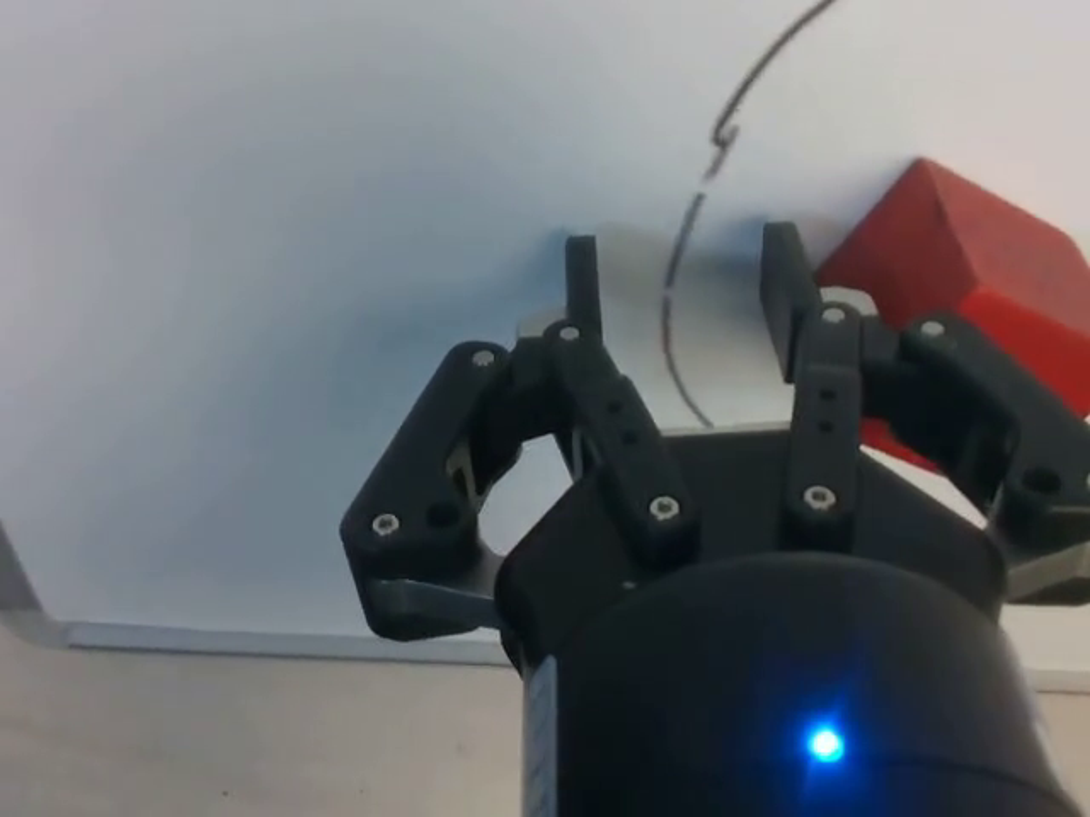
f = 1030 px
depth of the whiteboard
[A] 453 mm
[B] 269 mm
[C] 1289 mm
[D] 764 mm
B
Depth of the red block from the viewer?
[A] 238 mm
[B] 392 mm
A
